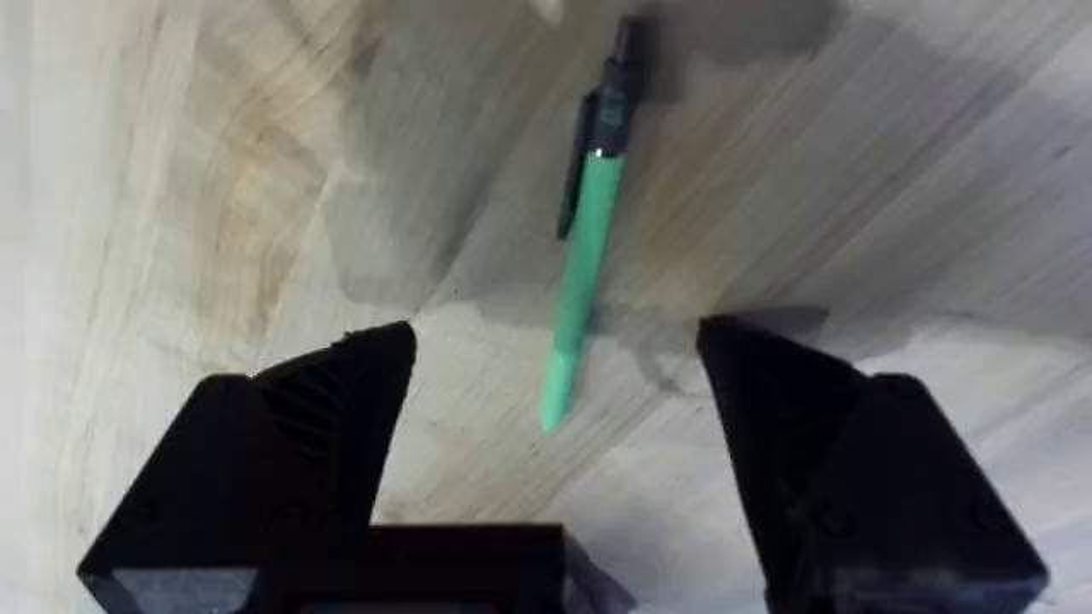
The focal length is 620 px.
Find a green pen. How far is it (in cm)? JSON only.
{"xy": [608, 104], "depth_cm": 15.6}
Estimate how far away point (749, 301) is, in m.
0.19
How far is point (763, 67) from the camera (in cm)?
15.2
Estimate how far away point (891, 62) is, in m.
0.15
